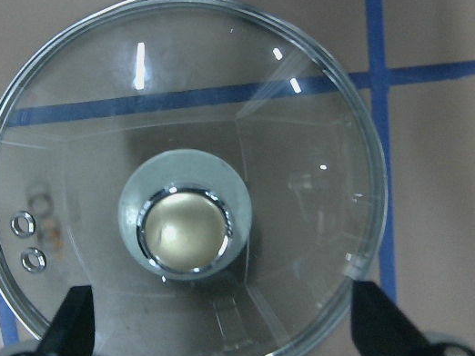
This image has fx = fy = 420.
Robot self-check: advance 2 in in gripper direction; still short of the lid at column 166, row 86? Yep.
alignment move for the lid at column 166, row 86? Left: 1.0 in; up: 3.2 in.
